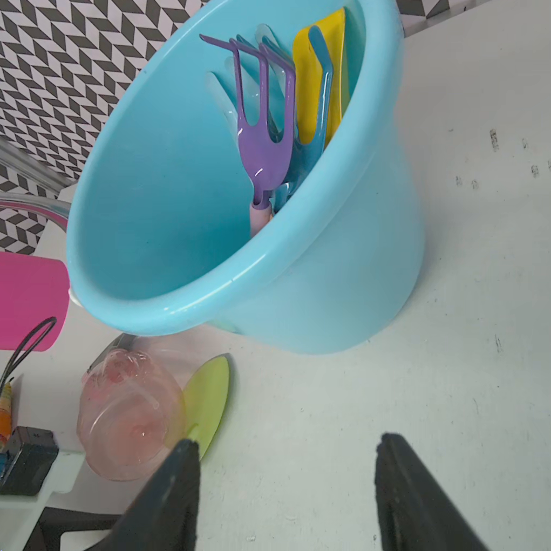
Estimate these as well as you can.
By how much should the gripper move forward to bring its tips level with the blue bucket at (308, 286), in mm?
86 mm.
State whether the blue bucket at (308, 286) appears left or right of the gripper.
Right.
